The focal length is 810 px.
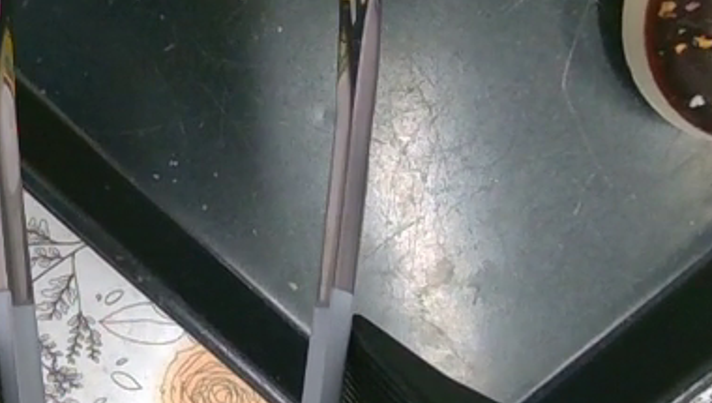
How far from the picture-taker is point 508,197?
244mm

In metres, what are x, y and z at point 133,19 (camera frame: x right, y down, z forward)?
(-0.060, -0.050, 0.214)

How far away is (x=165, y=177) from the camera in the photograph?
22.7 centimetres

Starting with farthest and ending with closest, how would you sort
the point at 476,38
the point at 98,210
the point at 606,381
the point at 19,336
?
the point at 606,381, the point at 476,38, the point at 98,210, the point at 19,336

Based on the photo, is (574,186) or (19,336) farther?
(574,186)

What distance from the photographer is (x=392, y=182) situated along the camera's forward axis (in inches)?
9.35

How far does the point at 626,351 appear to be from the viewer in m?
0.256

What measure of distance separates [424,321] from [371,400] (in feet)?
0.419

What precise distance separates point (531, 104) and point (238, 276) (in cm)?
9.5

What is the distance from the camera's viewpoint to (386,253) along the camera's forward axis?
0.797 feet

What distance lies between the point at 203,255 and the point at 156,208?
19 mm

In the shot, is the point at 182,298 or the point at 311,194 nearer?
the point at 182,298

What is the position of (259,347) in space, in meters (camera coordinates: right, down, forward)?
(-0.028, 0.041, 0.226)

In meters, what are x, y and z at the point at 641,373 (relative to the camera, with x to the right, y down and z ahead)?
(0.079, 0.049, 0.249)

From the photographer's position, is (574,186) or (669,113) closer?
(669,113)

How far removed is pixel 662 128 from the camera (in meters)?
0.244

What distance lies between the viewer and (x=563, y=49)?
23.4 centimetres

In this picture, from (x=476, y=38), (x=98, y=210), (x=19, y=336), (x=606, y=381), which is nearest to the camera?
(x=19, y=336)

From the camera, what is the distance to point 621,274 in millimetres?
255

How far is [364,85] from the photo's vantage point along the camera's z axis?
0.427ft

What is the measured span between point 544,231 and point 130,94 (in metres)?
0.125

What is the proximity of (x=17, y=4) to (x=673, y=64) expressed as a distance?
16.7 centimetres

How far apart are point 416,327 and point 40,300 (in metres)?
0.115
